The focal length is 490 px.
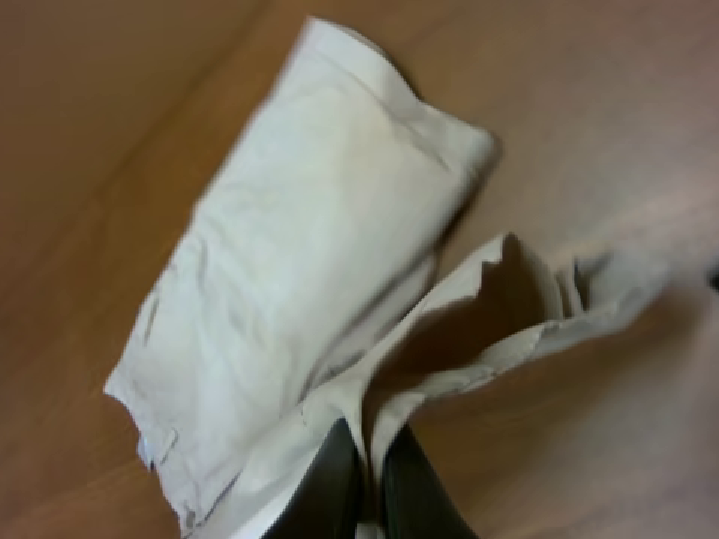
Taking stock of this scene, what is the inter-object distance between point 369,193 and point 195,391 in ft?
1.001

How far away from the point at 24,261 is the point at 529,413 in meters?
0.810

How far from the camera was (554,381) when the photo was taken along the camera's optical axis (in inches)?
12.76

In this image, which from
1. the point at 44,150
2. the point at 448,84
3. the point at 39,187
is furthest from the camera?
the point at 39,187

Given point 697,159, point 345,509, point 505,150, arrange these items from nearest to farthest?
1. point 345,509
2. point 697,159
3. point 505,150

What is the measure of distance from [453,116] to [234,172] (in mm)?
256

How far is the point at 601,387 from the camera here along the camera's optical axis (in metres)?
0.307

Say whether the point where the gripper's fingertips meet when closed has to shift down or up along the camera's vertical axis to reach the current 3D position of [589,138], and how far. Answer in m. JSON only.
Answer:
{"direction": "up", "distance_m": 0.122}

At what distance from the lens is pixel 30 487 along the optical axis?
77.9cm

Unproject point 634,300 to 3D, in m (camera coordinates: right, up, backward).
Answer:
(0.172, -0.019, -0.299)

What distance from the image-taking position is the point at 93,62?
0.501 metres

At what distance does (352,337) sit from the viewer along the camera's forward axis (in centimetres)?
42.4

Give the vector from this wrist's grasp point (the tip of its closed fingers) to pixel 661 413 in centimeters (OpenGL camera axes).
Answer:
(18.0, -5.3, -19.2)

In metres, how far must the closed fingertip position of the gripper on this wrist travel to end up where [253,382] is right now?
0.420

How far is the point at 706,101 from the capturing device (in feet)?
0.922

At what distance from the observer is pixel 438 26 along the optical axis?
15.35 inches

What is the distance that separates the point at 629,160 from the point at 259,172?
0.341 m

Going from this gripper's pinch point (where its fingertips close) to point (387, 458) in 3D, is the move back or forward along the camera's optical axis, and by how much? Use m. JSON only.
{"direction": "back", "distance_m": 0.019}

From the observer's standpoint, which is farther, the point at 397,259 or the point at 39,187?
the point at 39,187

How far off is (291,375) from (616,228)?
30.6 centimetres

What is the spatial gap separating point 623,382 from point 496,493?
0.120 m

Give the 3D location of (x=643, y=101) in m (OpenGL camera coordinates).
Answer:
(0.180, 0.107, -0.301)

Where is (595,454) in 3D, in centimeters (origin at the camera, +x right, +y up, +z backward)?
(15.2, -11.9, -30.7)

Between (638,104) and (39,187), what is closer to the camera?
(638,104)

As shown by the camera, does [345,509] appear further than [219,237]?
No

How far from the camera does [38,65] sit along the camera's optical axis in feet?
1.579

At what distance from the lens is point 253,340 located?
1.627ft
